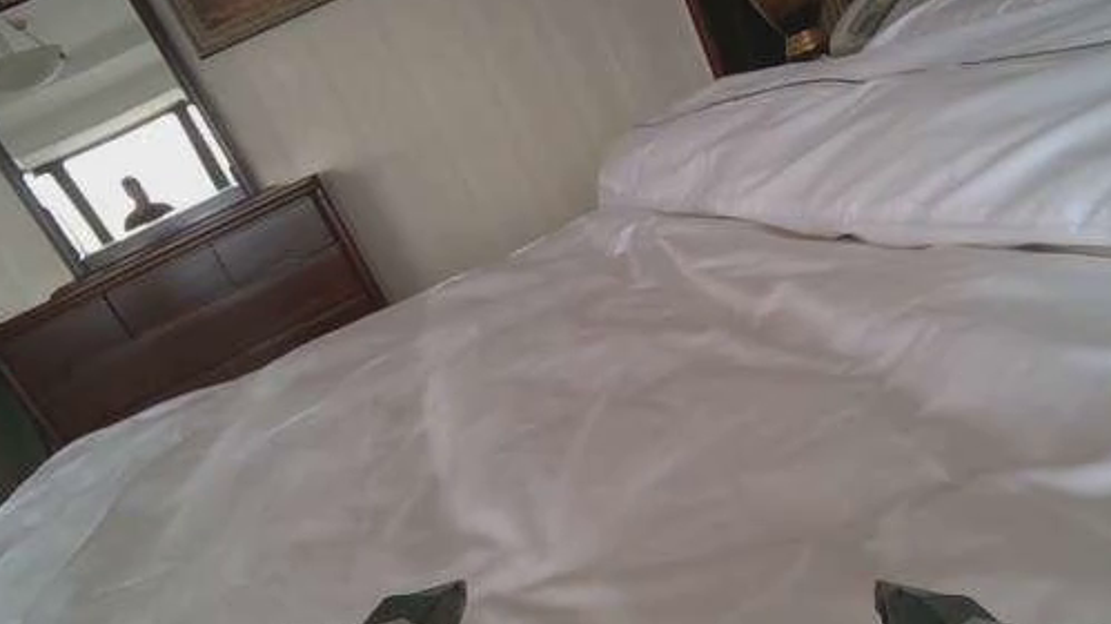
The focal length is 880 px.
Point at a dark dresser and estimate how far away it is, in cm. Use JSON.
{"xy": [192, 313], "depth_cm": 279.8}
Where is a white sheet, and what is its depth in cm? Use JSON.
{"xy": [669, 431], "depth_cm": 59.6}
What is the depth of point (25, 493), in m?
1.291
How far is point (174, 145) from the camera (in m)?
3.049
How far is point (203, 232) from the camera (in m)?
2.751
